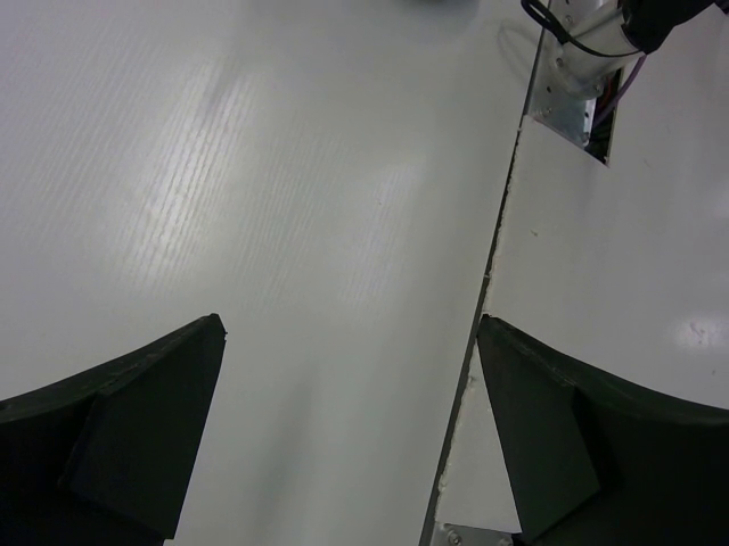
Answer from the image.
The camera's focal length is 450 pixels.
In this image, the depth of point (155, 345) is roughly 5 inches.
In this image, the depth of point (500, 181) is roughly 18 inches.
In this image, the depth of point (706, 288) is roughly 23 inches.
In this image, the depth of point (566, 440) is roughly 3 inches.
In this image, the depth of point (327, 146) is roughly 15 inches.
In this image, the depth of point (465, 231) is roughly 17 inches.
